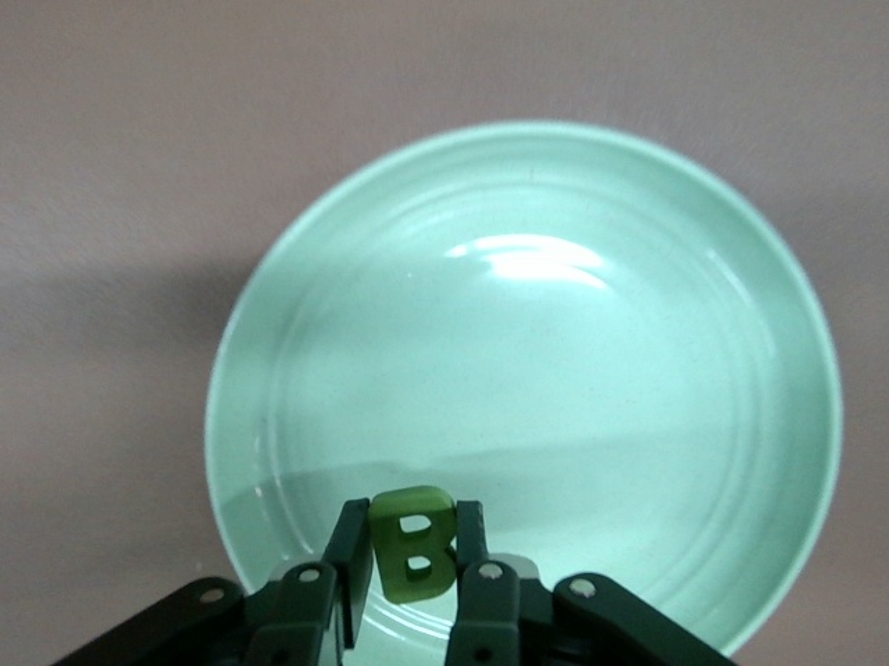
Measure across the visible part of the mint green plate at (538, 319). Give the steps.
True size ≈ 18.8 cm
Opposite edges: (226, 332), (840, 413)
Size in pixels = √((840 - 226)² + (413 - 332)²) = 619 px
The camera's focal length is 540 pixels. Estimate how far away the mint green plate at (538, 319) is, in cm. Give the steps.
Depth = focal length · true size / size in pixels = 540 · 18.8 / 619 = 16.4 cm
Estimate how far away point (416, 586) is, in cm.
15.5
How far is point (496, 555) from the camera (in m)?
0.13
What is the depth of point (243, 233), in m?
0.18
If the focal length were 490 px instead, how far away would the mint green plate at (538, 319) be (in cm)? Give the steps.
Depth = focal length · true size / size in pixels = 490 · 18.8 / 619 = 14.9 cm
